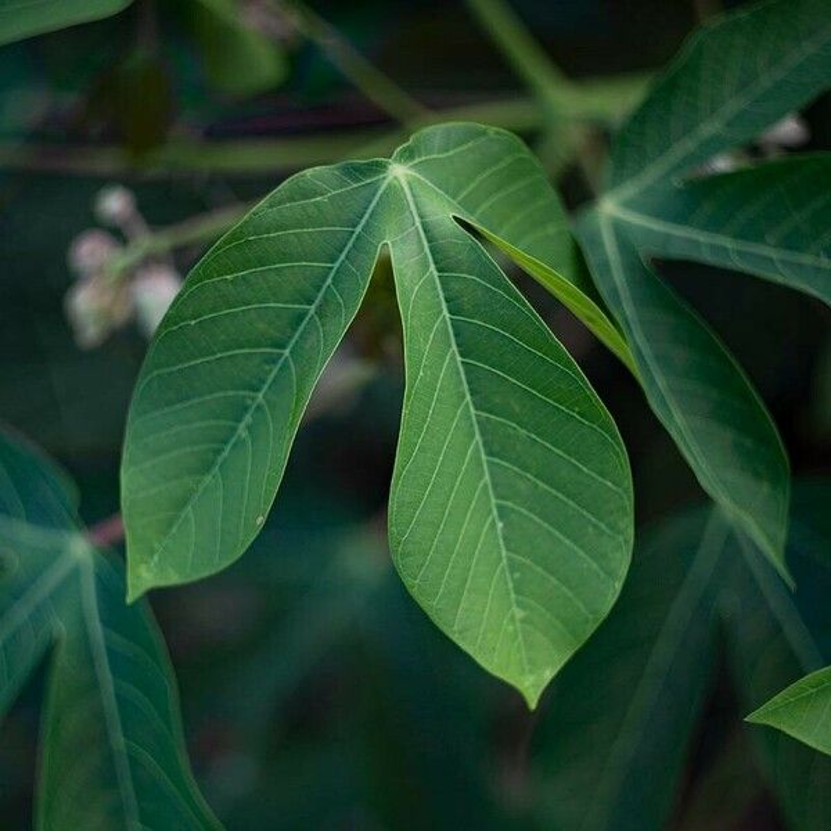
How much distance lies between the white flower at 154,294 and the flower bud at 92,252, point to point, in mm? Answer: 22 mm
How wide should I open the fingers to get around the white flower at 154,294, in mm? Answer: 11 mm
What's the leaf blade at 497,464's width, in mm? Answer: 41 mm
